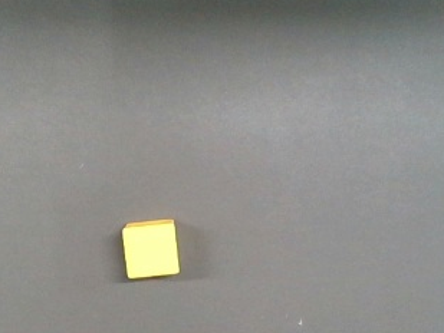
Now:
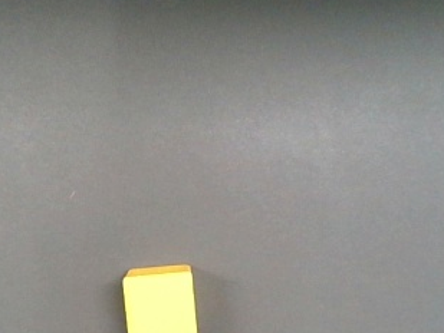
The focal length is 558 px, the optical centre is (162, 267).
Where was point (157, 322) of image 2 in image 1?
[148, 262]
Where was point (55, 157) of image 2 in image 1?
[67, 137]
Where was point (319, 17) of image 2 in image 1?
[271, 23]
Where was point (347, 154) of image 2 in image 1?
[294, 131]
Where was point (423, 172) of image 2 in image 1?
[353, 144]
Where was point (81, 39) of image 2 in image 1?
[85, 43]
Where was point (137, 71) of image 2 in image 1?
[129, 68]
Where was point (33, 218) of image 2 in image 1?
[51, 185]
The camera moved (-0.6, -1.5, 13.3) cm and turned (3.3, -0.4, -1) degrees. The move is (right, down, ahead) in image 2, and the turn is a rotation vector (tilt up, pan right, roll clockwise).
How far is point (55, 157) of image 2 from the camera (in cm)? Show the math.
In image 1: (67, 137)
Lens distortion: small
Without the rotation = (67, 137) rotated by (-3.3, 0.4, 1) degrees = (74, 169)
Disparity in x = 74 - 55 = 19 px
Pixels from centre = 74 - 162 = -88 px
Depth = (focal length * move right - pixels from centre * move ahead) / disparity = (558 * (-0.6) - (-88) * 13.3) / 19 = (-334.8 - (-1170.4)) / 19 = 835.6 / 19 = 44.0 cm
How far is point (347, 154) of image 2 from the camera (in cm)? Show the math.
In image 1: (294, 131)
Lens distortion: small
Without the rotation = (294, 131) rotated by (-3.3, 0.4, 1) degrees = (299, 167)
Disparity in x = 299 - 347 = -48 px
Pixels from centre = 299 - 162 = 137 px
Depth = (focal length * move right - pixels from centre * move ahead) / disparity = (558 * (-0.6) - 137 * 13.3) / (-48) = (-334.8 - 1822.1) / (-48) = -2156.9 / (-48) = 44.9 cm
